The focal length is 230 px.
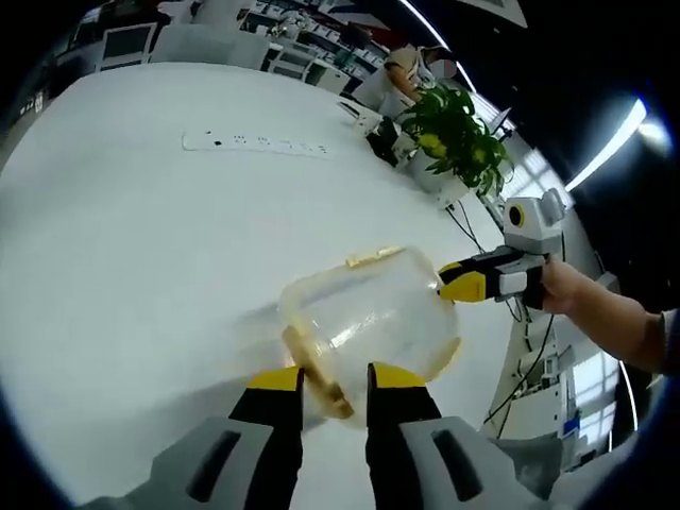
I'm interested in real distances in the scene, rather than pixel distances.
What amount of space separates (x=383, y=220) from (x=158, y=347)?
1.182ft

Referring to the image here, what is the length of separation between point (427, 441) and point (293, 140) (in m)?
0.440

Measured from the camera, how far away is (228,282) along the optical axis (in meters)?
0.180

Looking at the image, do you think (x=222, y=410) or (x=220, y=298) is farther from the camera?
(x=220, y=298)

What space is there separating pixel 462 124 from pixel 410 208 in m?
0.298

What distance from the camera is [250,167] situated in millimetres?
269

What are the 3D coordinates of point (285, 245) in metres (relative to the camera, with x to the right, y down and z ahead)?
(-0.055, -0.019, 0.235)

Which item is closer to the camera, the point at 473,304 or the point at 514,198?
the point at 514,198

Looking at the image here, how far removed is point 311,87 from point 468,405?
1090 millimetres

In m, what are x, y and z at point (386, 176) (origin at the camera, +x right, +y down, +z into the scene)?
(0.118, -0.206, 0.500)

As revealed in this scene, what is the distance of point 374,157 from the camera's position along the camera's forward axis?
53.6 cm

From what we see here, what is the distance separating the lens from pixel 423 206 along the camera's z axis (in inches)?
21.14

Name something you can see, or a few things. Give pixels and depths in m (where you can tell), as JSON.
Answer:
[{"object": "person", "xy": [409, 69]}, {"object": "white power strip", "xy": [255, 143], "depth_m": 0.303}, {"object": "green plant", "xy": [459, 133], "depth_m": 0.457}, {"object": "white table", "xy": [138, 255]}]

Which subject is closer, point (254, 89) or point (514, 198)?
point (514, 198)

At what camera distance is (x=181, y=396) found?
0.110 meters

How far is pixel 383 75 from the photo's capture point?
3.336 ft

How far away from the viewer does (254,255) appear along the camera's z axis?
0.685ft

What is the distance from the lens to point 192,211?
0.627ft
